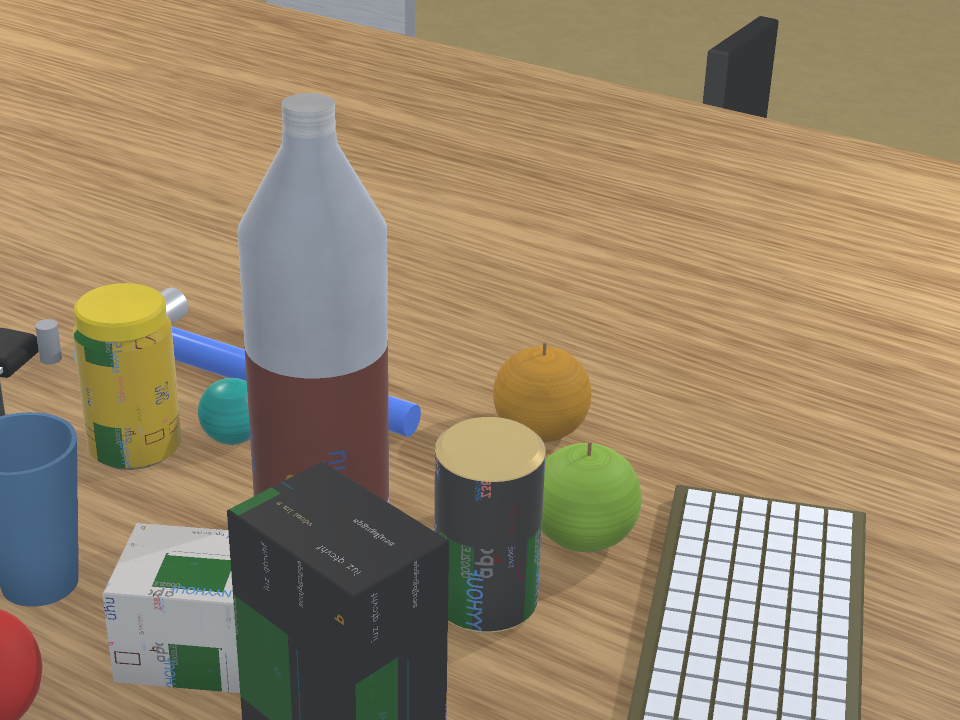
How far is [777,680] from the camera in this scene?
35.88 inches

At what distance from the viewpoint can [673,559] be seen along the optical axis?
1.01 meters

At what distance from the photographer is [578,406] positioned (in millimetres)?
1123

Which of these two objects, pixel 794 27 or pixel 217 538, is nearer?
pixel 217 538

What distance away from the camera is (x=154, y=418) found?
1090 millimetres

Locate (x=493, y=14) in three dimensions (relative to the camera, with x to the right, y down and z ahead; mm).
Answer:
(40, -1031, 4658)

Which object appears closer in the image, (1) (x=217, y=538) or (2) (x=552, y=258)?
(1) (x=217, y=538)

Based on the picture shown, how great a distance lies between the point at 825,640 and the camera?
943 mm

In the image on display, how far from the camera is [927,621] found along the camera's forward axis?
0.99 meters

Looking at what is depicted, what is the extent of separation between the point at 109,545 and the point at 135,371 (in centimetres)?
11.9

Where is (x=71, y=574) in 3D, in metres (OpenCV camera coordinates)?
(-0.258, 0.135, 0.985)

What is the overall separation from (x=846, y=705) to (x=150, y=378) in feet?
1.66

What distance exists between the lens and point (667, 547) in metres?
1.02

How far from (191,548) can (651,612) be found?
0.931 ft

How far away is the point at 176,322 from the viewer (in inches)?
50.93

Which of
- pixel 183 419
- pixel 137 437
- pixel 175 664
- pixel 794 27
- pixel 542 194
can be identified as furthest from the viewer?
pixel 794 27
